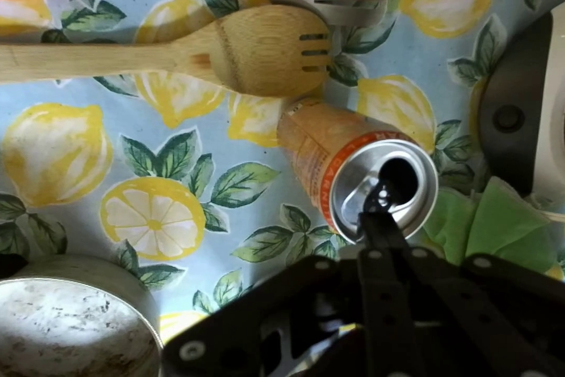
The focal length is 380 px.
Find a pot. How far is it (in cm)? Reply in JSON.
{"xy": [65, 309], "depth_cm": 31.8}
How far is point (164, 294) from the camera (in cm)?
33.8
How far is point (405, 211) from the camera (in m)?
0.184
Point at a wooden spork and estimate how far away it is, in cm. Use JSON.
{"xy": [256, 53], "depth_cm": 28.0}
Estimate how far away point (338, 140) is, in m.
0.184
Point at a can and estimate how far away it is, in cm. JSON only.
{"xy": [346, 151], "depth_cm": 16.9}
